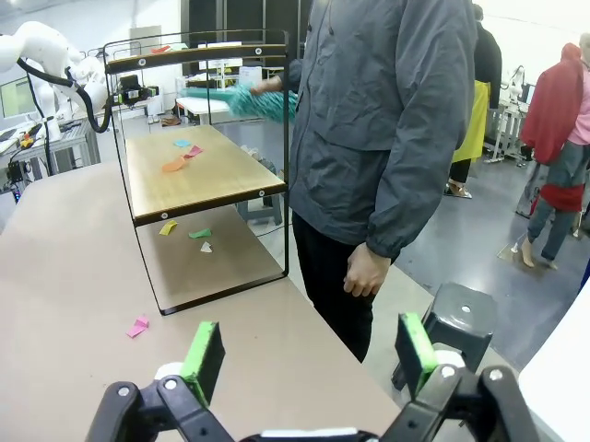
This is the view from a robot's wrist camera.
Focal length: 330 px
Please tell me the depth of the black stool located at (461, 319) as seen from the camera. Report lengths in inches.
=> 39.7 in
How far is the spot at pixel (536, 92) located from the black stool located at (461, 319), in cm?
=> 153.4 cm
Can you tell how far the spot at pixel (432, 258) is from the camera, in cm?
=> 194.9 cm
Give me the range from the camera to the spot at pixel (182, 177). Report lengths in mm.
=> 466 mm
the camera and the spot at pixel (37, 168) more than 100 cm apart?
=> yes
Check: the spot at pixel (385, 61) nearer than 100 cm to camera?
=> yes
